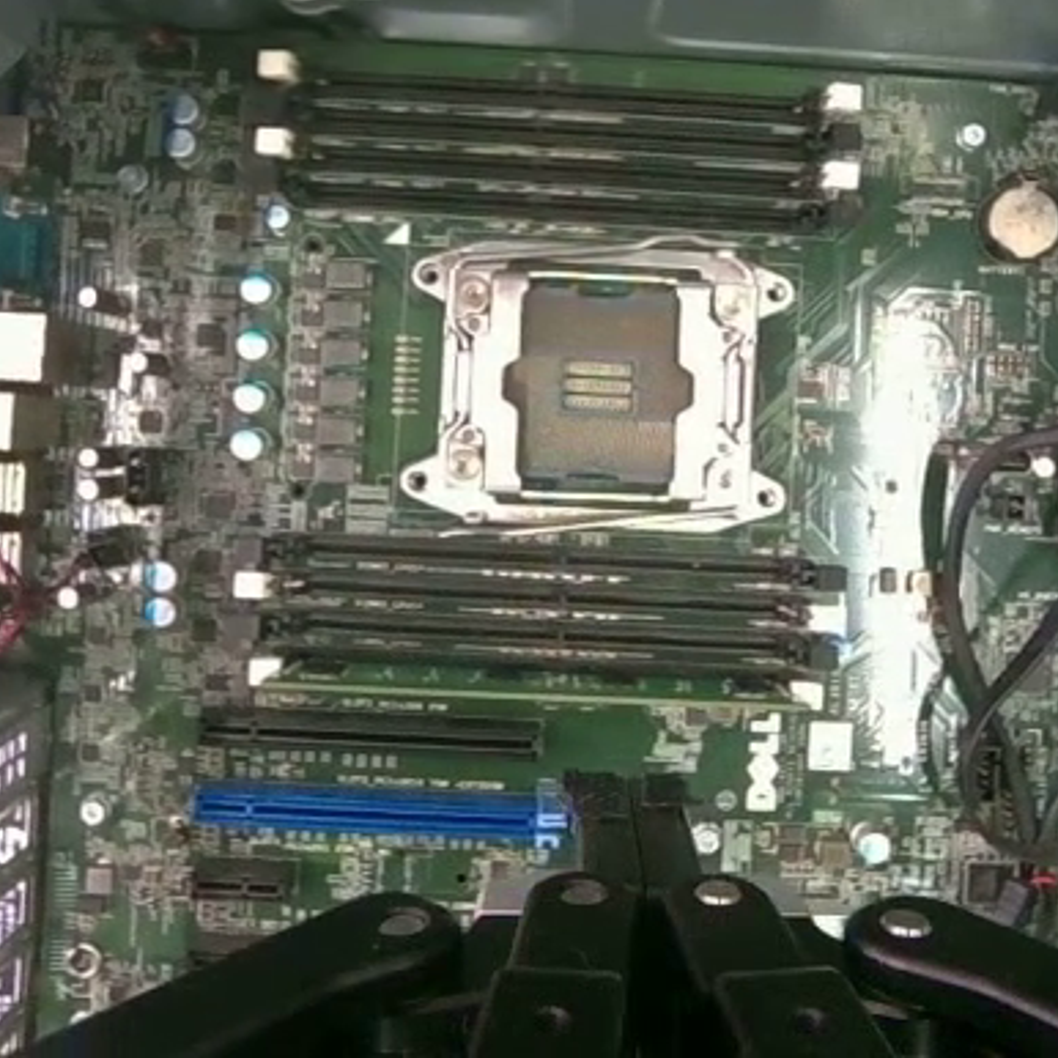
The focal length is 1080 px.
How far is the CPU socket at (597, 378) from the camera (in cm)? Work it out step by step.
Physical size: about 7.6 cm
Endpoints: (597, 248), (597, 524)
Size in the image = 524 - 248 = 276 px
Distance = focal length * physical size / size in the image = 1080 * 7.6 / 276 = 29.7 cm
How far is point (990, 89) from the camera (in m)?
0.31
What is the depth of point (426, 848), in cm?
29.8
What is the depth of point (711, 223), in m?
0.30
